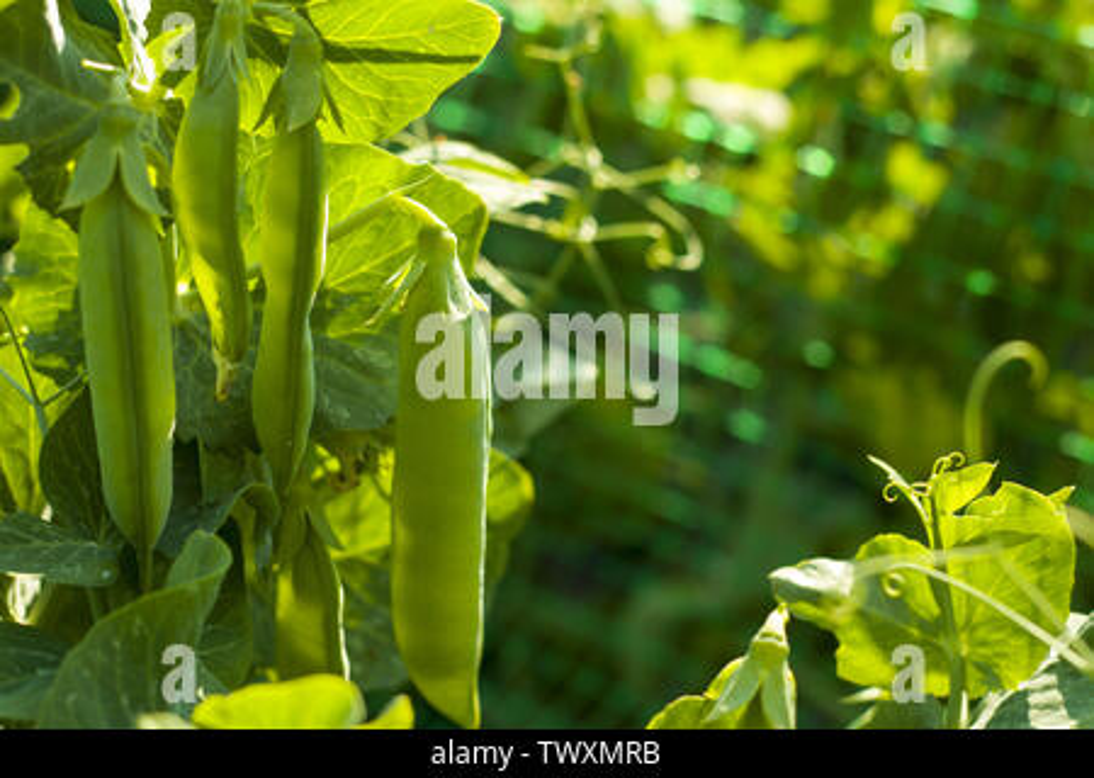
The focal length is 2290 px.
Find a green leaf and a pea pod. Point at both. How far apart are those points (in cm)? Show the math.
Green leaf: at (912, 613), depth ≈ 40.5 cm
Pea pod: at (441, 487), depth ≈ 38.7 cm
Difference in the image plane ≈ 8.6 cm
Depth difference = 40.5 - 38.7 = 1.8 cm
Total distance = √(difference in the image plane² + depth difference²) = √(8.6² + 1.8²) = 8.8 cm
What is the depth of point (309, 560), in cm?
40.8
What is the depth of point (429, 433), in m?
0.385
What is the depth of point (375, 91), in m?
0.408
